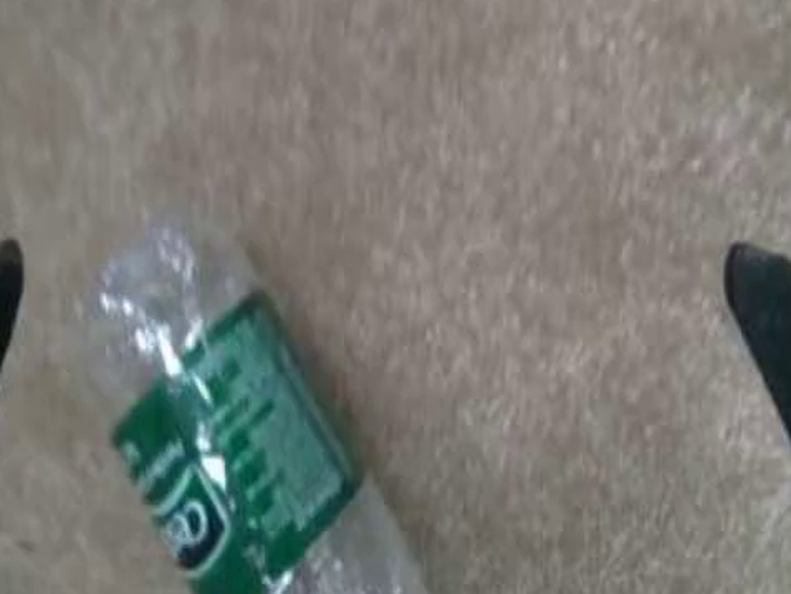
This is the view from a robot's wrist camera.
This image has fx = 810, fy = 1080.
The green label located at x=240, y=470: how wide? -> I'd say 70 mm.
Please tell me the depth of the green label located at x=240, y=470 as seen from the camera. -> Close to 292 mm.
